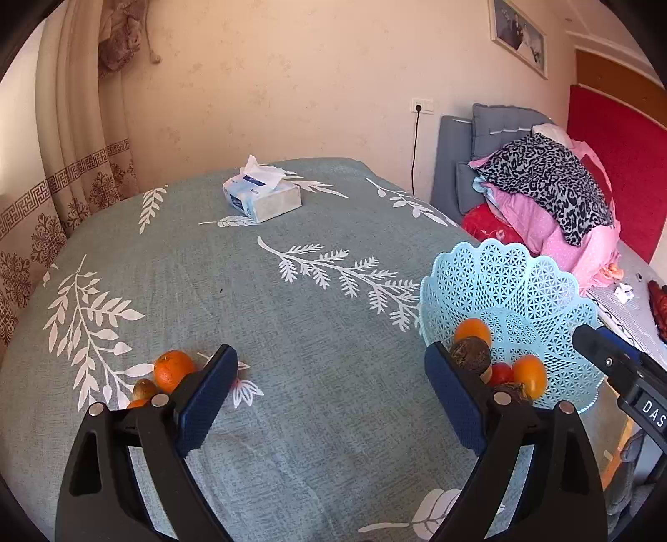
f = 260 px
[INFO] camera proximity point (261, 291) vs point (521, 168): point (261, 291)
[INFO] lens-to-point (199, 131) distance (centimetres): 89.9
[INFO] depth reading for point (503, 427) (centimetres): 5.2
